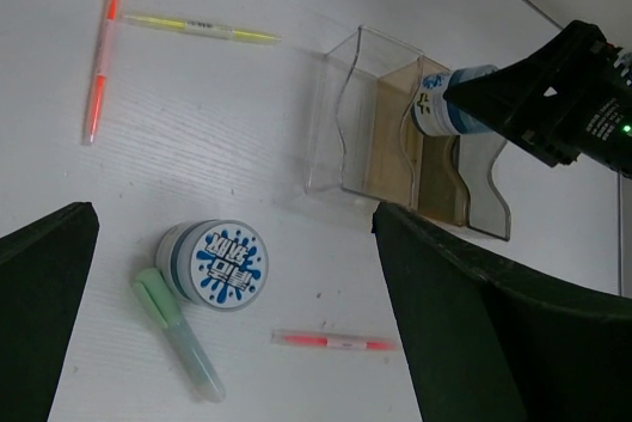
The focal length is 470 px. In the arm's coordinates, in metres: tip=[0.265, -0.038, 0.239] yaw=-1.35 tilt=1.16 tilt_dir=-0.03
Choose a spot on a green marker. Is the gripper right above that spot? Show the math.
Green marker: pixel (149, 286)
Spot straight below the gripper: (95, 238)
Error right in the image ~ 0.038 m
Error up in the image ~ -0.035 m
Image right, in the arm's axes = (cos(yaw), sin(yaw)) = (cos(-1.35), sin(-1.35)) = (0.219, -0.976)
Image up, in the arm's axes = (-sin(yaw), cos(yaw)) = (0.976, 0.219)
Move = error right * image right + error up * image up = 0.038 * (0.219, -0.976) + (-0.035) * (0.976, 0.219) = (-0.026, -0.045) m
New position = tip + move = (0.265, -0.038) + (-0.026, -0.045) = (0.239, -0.083) m
Length of the move = sqrt((-0.026)**2 + (-0.045)**2) = 0.052 m
Lined up (within 0.02 m)? 0.052 >= 0.02, so no
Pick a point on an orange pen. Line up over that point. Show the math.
Orange pen: pixel (104, 46)
Spot straight below the gripper: (95, 238)
Error right in the image ~ -0.002 m
Error up in the image ~ 0.151 m
Image right, in the arm's axes = (cos(yaw), sin(yaw)) = (cos(-1.35), sin(-1.35)) = (0.219, -0.976)
Image up, in the arm's axes = (-sin(yaw), cos(yaw)) = (0.976, 0.219)
Move = error right * image right + error up * image up = -0.002 * (0.219, -0.976) + 0.151 * (0.976, 0.219) = (0.147, 0.035) m
New position = tip + move = (0.265, -0.038) + (0.147, 0.035) = (0.412, -0.003) m
Length of the move = sqrt(0.147**2 + 0.035**2) = 0.151 m
Lined up before the move (within 0.02 m)? 0.151 >= 0.02, so no
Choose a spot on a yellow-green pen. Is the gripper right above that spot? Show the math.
Yellow-green pen: pixel (166, 23)
Spot straight below the gripper: (95, 238)
Error right in the image ~ 0.048 m
Error up in the image ~ 0.184 m
Image right, in the arm's axes = (cos(yaw), sin(yaw)) = (cos(-1.35), sin(-1.35)) = (0.219, -0.976)
Image up, in the arm's axes = (-sin(yaw), cos(yaw)) = (0.976, 0.219)
Move = error right * image right + error up * image up = 0.048 * (0.219, -0.976) + 0.184 * (0.976, 0.219) = (0.190, -0.007) m
New position = tip + move = (0.265, -0.038) + (0.190, -0.007) = (0.455, -0.045) m
Length of the move = sqrt(0.190**2 + (-0.007)**2) = 0.190 m
Lined up (within 0.02 m)? 0.190 >= 0.02, so no
